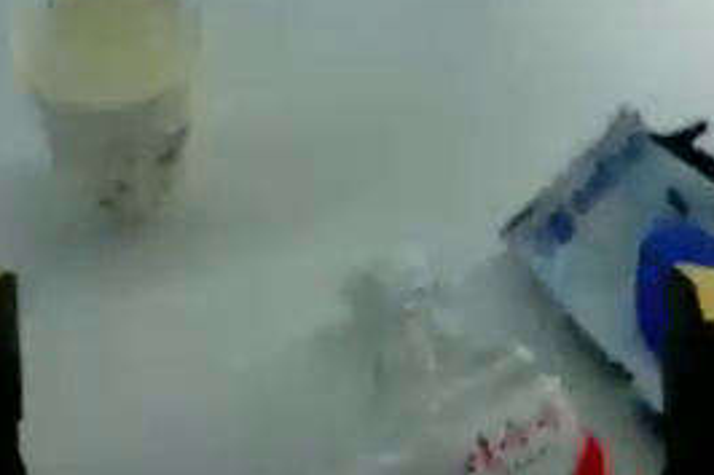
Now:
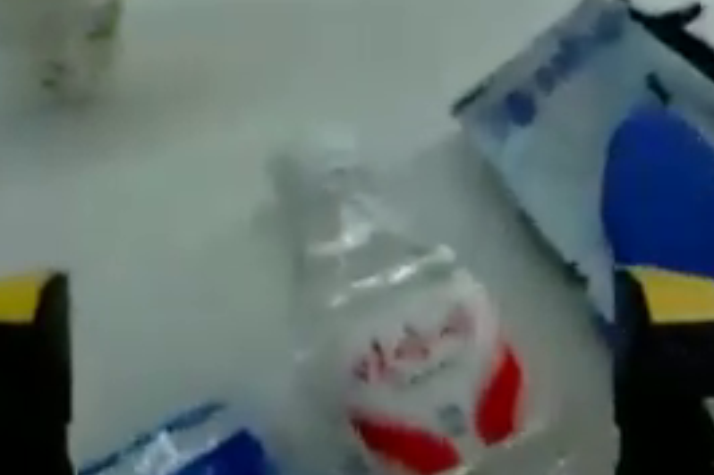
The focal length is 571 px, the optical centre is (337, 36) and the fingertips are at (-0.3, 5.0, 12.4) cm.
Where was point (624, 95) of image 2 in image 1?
[647, 210]
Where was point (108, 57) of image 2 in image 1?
[169, 180]
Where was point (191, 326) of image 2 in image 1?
[271, 440]
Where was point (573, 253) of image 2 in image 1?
[616, 354]
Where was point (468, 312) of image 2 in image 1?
[554, 407]
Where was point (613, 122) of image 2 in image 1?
[640, 235]
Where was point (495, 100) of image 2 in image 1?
[539, 220]
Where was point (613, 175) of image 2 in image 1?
[644, 282]
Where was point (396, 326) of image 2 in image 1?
[500, 421]
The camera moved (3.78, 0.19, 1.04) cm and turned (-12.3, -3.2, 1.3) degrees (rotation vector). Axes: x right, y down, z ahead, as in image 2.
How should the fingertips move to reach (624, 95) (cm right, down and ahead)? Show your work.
Same point in image 1: (647, 210)
Lens distortion: too large to triangulate
Estimated depth ~ 22.7 cm
Right of the camera ~ 12.6 cm
Down from the camera ~ 2.6 cm
From the fingertips = (right, down, depth) - fingertips = (12.6, 2.6, 22.7) - (-0.3, 5.0, 12.4) = (12.9, -2.4, 10.3) cm
Would closing now pinch that exact spot? no
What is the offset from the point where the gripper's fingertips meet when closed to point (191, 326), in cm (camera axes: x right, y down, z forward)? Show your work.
Same point in image 1: (271, 440)
Lens distortion: noticeable, but triangulation still works here
Corrected for the turn = (271, 440) rotated by (12.3, 3.2, -1.3) degrees = (316, 278)
Shift in x = 316 - 191 = 125 px
Pixels from centre = 316 - 337 = -21 px
Depth = (focal length * move right - pixels from centre * move ahead) / shift = (571 * 3.78 - (-21) * 1.04) / 125 = (2158.38 - (-21.84)) / 125 = 2180.22 / 125 = 17.4 cm
Right of the camera ~ -5.0 cm
Down from the camera ~ 10.0 cm
From the fingertips = (right, down, depth) - fingertips = (-5.0, 10.0, 17.4) - (-0.3, 5.0, 12.4) = (-4.7, 5.0, 5.0) cm
Would closing now pinch that exact spot? no
